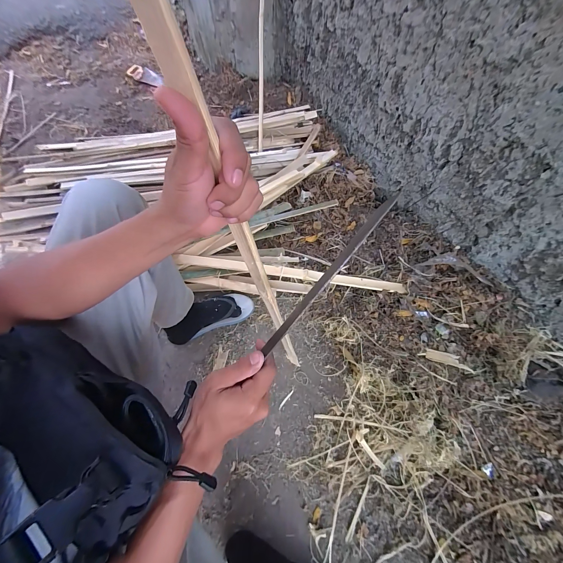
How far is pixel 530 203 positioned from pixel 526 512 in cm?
69.2

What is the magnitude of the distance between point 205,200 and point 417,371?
69.0 centimetres

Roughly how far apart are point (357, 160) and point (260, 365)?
3.338 ft

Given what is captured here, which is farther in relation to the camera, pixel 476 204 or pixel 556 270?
pixel 476 204

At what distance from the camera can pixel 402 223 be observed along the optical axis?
90.8cm

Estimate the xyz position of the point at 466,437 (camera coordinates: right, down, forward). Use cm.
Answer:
(44.9, 37.9, 61.2)

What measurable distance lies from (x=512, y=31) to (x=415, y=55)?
9.65 inches

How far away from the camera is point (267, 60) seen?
1.26 metres

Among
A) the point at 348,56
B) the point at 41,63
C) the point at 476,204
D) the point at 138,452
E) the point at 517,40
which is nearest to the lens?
the point at 138,452

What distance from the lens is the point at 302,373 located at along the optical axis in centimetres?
72.9

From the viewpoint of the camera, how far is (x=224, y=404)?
0.889 feet

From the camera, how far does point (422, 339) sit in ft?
2.33

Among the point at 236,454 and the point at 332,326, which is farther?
the point at 332,326

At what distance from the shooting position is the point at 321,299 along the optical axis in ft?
2.68

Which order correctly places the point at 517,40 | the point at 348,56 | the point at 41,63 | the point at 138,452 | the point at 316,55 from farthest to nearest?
the point at 41,63 > the point at 316,55 > the point at 348,56 > the point at 517,40 > the point at 138,452

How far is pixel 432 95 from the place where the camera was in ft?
2.32

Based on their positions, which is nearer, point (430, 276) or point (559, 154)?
point (559, 154)

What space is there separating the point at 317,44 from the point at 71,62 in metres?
1.55

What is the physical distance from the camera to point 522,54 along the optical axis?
0.52 meters

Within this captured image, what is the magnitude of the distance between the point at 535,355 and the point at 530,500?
321 mm

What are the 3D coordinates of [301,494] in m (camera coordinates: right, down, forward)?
(0.048, 0.501, 0.593)

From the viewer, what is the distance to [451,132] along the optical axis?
69.7 cm

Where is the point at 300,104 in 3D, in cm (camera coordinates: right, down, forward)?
(8.6, -80.5, 114.6)
